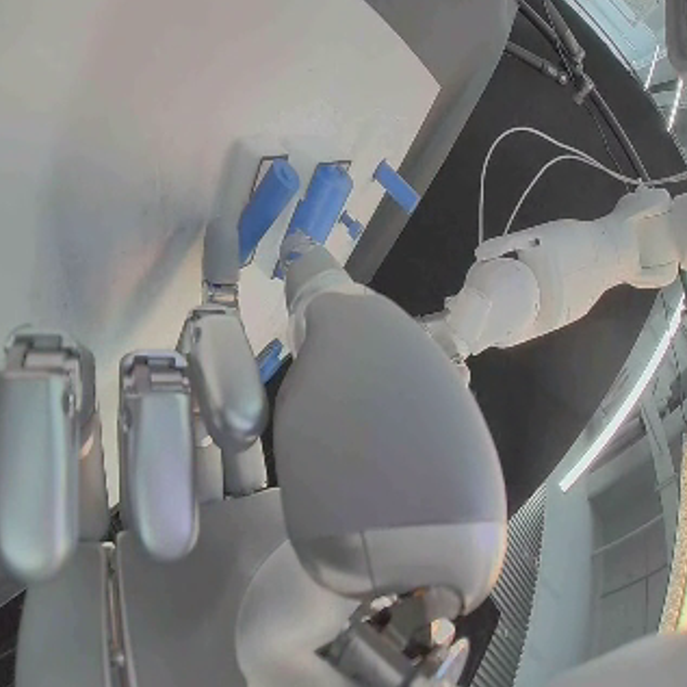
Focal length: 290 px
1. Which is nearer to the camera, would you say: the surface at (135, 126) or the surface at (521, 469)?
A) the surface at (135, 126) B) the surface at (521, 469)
A)
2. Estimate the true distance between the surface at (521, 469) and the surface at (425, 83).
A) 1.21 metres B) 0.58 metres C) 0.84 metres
A)
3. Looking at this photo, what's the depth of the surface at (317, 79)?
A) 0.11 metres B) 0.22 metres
A)
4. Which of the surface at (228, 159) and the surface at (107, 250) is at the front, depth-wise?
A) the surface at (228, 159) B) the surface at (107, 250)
B)
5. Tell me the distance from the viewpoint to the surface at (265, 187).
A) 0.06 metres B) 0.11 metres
B)
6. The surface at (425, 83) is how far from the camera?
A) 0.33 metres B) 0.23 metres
B)
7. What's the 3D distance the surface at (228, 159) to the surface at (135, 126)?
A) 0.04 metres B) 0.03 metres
A)
